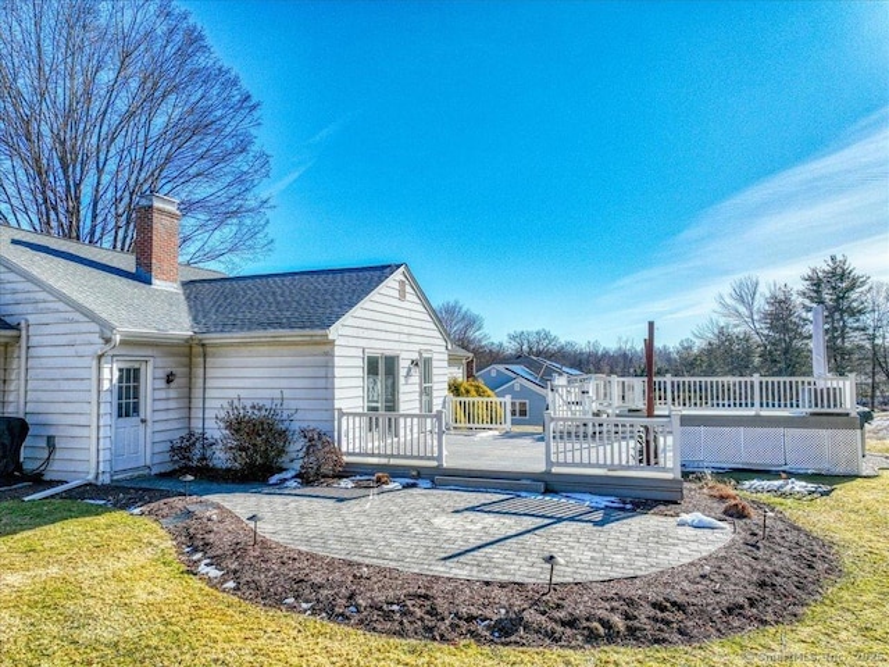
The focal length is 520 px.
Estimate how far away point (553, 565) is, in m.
4.117
